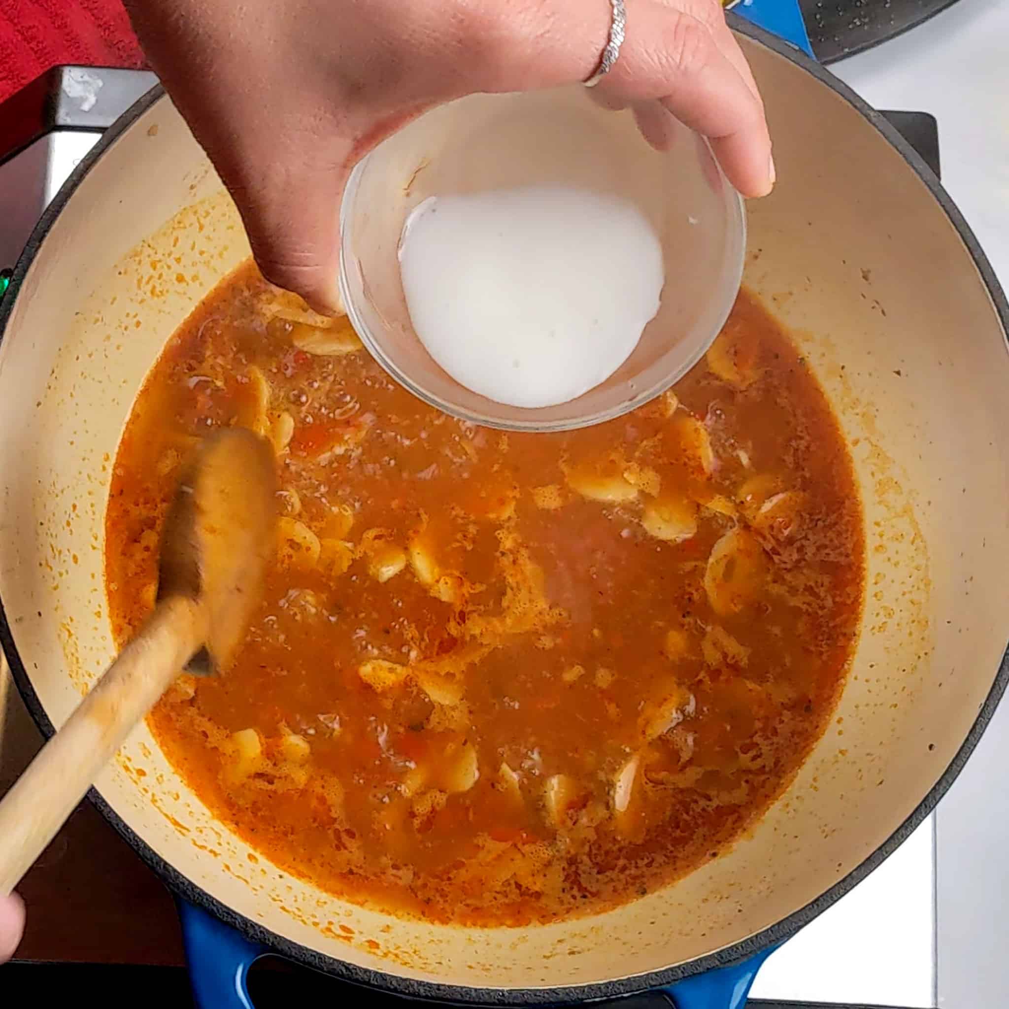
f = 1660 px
Question: I'd like the distance from the camera to the glass bowl seen at [546, 158]. Measure in metres. Just the number.
Answer: 0.383

Question: will need to grip the glass bowl seen at [546, 158], how wide is it
Measure in metres. Just the number.
Answer: 0.095

